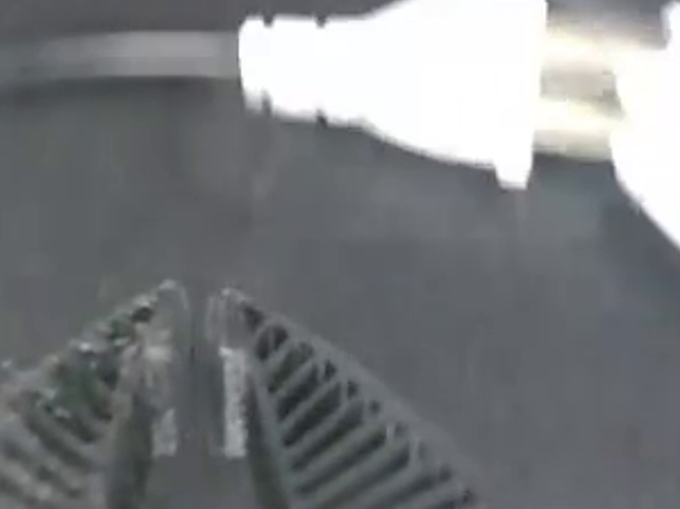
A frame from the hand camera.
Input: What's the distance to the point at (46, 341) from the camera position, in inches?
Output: 5.9 in.
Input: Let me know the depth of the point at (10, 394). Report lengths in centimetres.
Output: 10.4 cm.
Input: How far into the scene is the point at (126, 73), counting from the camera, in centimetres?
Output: 13.8 cm.
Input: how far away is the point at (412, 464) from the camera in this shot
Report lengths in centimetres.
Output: 10.0 cm.
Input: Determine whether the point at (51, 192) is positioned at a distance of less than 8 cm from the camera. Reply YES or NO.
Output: NO.
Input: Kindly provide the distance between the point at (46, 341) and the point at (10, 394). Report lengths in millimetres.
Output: 48 mm.
